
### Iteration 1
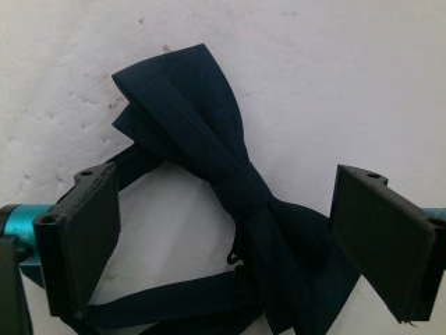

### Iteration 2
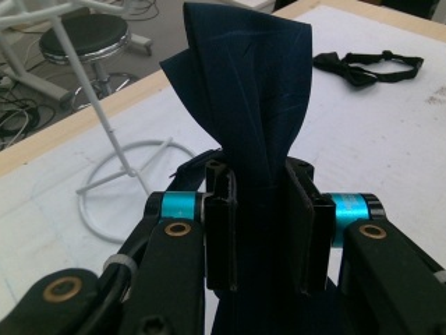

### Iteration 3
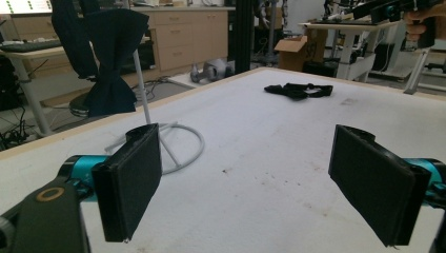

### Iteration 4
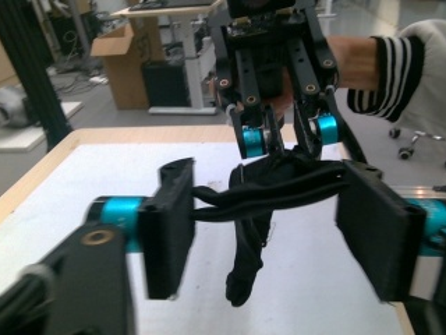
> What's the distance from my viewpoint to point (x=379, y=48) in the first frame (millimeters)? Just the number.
148
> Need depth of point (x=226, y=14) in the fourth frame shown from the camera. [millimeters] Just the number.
210
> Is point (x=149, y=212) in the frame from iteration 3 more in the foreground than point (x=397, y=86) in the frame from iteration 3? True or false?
true
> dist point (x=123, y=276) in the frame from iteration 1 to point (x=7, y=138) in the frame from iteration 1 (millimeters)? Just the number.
78
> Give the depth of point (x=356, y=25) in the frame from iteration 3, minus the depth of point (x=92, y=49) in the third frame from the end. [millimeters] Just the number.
681
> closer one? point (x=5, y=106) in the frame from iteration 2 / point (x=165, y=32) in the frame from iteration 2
point (x=5, y=106) in the frame from iteration 2
